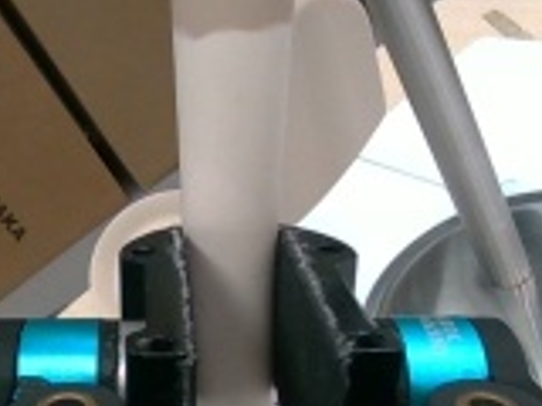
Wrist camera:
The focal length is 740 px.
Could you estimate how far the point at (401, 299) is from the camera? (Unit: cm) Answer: about 37.6 centimetres
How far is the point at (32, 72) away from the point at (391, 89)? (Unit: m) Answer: about 1.436 metres
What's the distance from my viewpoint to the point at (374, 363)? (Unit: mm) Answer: about 76 millimetres
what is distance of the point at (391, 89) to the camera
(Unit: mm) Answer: about 552 millimetres
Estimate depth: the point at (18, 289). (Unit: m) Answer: about 1.941 metres
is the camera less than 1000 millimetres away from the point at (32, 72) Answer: no
